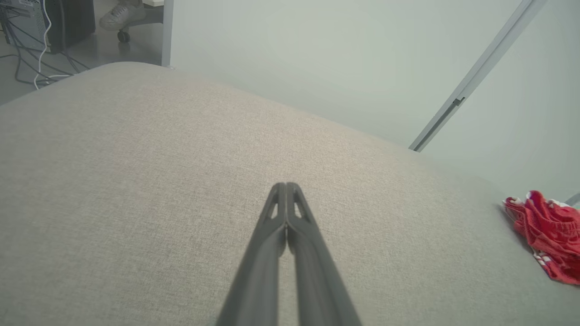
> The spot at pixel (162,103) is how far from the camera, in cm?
33.5 cm, roughly.
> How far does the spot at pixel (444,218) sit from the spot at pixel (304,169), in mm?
Just about 243 mm.
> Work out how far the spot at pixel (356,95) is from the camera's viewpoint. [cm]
Depth: 80.1 cm.
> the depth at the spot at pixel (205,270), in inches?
It's about 7.3 in away.
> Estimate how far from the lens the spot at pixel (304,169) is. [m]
0.321 m or so.
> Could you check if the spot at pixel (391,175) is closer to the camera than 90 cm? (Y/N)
Y.
